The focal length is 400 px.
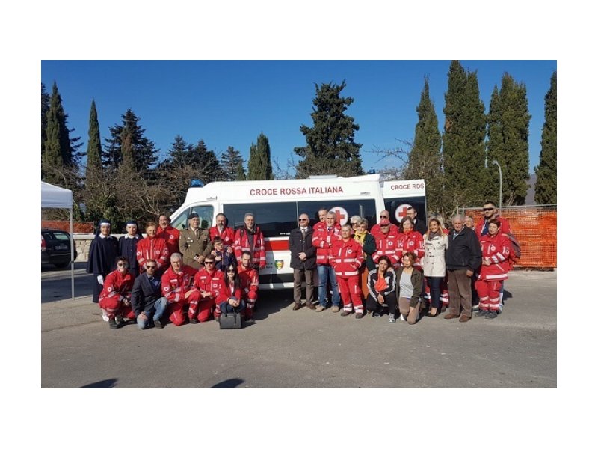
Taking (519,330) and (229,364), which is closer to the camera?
(229,364)

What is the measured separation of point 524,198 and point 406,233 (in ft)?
82.0

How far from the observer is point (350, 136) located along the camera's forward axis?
32.3 m

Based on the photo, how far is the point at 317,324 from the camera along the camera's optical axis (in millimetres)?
6652

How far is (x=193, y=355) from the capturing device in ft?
17.0

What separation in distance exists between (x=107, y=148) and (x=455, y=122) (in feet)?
95.3

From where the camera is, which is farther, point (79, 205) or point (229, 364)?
point (79, 205)

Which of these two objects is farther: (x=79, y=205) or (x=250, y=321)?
(x=79, y=205)

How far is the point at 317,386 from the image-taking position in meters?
4.16

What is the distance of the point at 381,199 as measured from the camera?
8.43 meters

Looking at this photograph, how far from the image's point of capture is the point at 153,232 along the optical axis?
7.03 m

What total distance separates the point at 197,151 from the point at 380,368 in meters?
34.8

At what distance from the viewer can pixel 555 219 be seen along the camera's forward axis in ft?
40.4

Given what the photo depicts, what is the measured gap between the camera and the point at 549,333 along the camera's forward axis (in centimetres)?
604

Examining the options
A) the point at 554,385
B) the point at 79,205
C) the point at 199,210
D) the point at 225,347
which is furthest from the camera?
the point at 79,205

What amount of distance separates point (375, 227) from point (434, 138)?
79.7 ft

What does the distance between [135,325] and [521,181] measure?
27.1 metres

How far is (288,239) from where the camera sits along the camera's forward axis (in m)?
7.76

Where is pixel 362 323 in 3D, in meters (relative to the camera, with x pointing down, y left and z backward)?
(1.62, -1.04, -6.61)

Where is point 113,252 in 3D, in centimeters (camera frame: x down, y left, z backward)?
(52, 344, -750)

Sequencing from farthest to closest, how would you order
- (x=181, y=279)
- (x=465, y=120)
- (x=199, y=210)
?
1. (x=465, y=120)
2. (x=199, y=210)
3. (x=181, y=279)

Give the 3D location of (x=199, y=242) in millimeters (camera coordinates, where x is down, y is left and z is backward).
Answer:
(319, 1799, -7320)

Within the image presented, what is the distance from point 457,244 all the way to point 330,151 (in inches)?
1016
